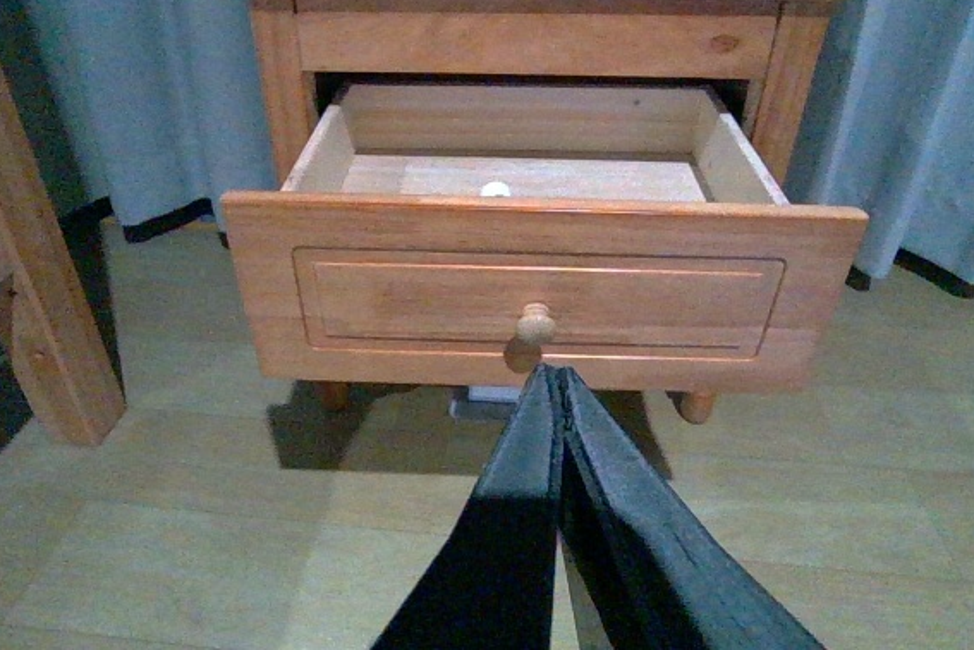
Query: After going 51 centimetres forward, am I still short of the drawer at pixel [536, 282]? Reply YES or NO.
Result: NO.
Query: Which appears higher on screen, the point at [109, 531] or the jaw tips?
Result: The jaw tips.
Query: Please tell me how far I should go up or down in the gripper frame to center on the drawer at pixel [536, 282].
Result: Down: 16.2 centimetres.
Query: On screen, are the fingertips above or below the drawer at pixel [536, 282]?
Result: Below.
